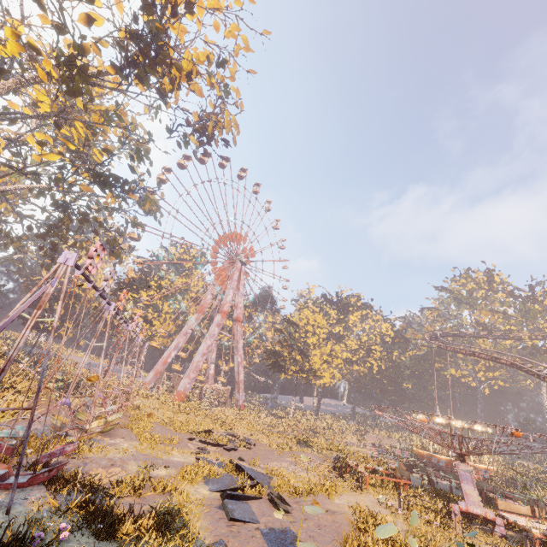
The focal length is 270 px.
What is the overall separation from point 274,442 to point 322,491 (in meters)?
14.3

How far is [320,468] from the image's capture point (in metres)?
16.1

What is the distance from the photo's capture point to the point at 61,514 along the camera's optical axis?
6570 millimetres

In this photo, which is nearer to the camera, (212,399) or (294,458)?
(294,458)

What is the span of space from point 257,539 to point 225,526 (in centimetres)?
100

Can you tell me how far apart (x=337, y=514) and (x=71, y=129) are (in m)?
28.9

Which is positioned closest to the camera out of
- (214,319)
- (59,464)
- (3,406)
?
(59,464)

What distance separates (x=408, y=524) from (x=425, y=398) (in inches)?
2739

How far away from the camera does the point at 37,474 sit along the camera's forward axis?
24.2ft

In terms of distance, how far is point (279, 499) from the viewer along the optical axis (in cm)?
1053

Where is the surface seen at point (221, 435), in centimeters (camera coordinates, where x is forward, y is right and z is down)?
(2141, -405, 1268)

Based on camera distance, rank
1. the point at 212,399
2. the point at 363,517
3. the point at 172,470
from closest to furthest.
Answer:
the point at 363,517
the point at 172,470
the point at 212,399

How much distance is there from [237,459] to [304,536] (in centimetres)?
866

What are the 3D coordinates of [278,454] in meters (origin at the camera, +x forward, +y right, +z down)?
(18.08, 0.31, 11.95)

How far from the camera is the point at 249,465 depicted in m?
15.0

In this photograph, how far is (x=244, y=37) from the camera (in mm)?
16750

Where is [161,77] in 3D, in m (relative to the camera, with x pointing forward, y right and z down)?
(18.17, -7.41, -13.03)

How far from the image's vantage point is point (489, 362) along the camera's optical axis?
5697 centimetres

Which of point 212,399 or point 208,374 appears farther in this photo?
point 208,374

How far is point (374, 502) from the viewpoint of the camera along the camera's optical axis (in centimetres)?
1170

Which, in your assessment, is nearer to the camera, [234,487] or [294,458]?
[234,487]

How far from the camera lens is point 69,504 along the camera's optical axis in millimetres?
7062

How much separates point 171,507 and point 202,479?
11.1 ft
